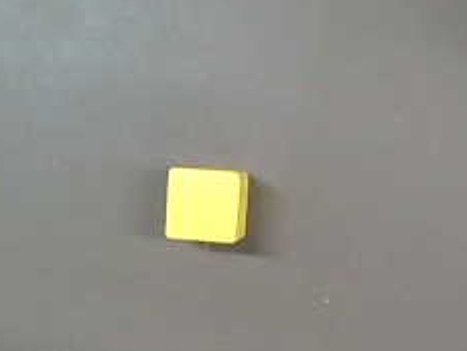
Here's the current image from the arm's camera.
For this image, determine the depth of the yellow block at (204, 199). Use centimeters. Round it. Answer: I'd estimate 54 centimeters.
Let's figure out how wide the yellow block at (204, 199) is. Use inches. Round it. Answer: Around 2 inches across.
